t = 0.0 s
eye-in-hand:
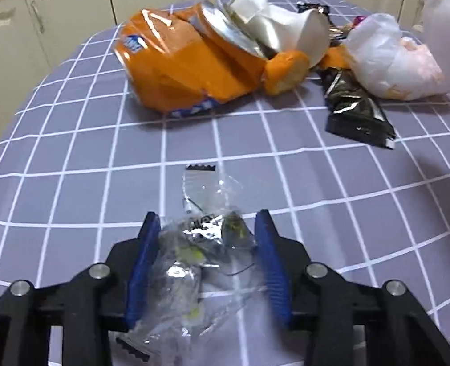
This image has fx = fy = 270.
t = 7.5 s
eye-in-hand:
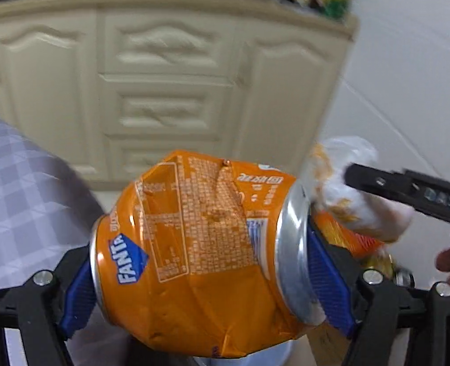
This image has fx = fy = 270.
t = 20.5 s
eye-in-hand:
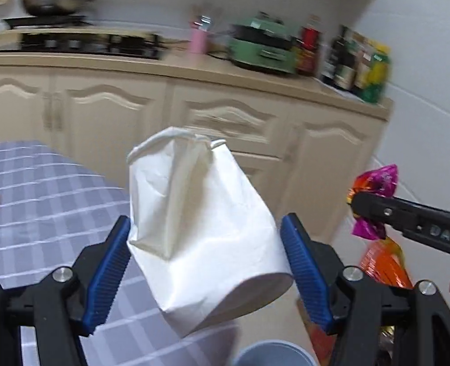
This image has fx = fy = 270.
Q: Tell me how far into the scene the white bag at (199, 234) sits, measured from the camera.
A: Approximately 10.1 cm.
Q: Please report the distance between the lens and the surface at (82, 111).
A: About 79.3 cm.
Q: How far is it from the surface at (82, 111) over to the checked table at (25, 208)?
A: About 63.1 cm, straight-line.
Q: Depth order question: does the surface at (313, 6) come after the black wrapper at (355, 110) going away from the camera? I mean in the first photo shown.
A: Yes
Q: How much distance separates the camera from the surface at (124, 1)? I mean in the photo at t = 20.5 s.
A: It's about 104.7 cm away.
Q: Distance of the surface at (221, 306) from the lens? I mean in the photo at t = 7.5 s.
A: Its depth is about 8.9 cm.
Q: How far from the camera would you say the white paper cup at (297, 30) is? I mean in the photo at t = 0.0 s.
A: Roughly 17.5 cm.
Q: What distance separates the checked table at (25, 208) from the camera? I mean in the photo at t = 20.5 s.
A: It's roughly 26.7 cm from the lens.
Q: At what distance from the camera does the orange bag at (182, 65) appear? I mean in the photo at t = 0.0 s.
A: It's about 15.7 cm away.
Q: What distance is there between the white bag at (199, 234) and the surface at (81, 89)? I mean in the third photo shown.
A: Somewhere around 84.6 cm.
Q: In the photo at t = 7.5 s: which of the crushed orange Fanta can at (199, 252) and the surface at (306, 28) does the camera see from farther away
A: That's the surface at (306, 28).
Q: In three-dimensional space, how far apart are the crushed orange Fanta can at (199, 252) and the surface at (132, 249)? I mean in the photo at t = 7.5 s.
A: Estimated: 2.3 cm.
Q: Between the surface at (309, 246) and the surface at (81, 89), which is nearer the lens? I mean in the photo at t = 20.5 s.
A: Going with the surface at (309, 246).
